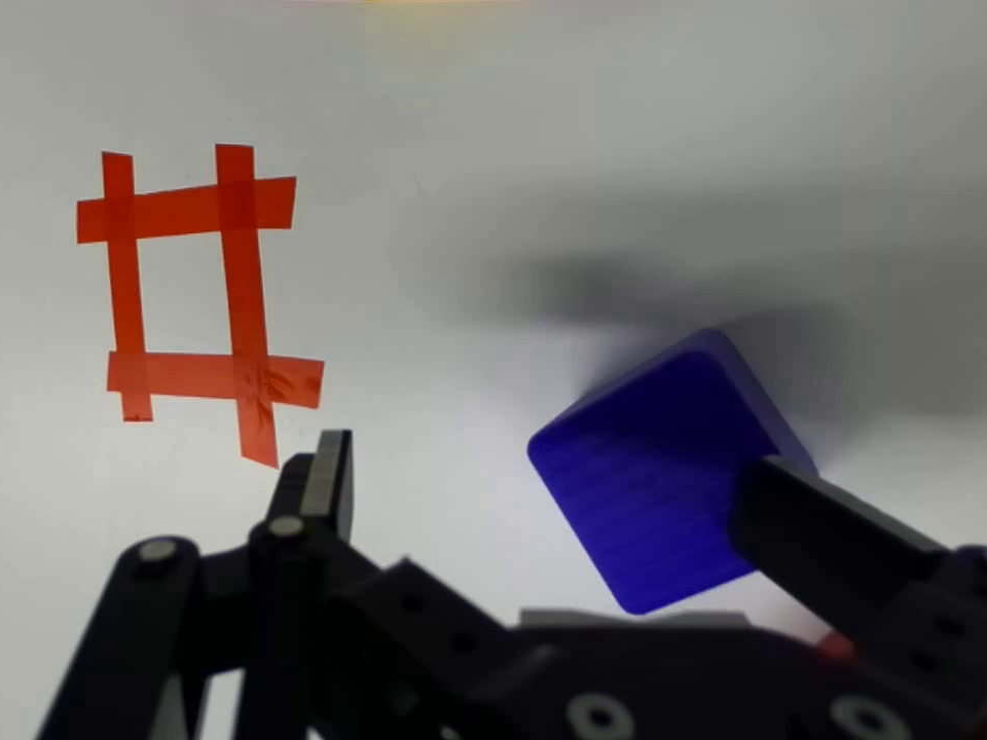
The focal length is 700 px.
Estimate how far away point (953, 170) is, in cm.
16.6
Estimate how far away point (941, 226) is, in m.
0.168
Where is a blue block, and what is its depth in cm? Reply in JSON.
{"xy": [641, 484], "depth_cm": 16.4}
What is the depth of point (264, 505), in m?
0.284
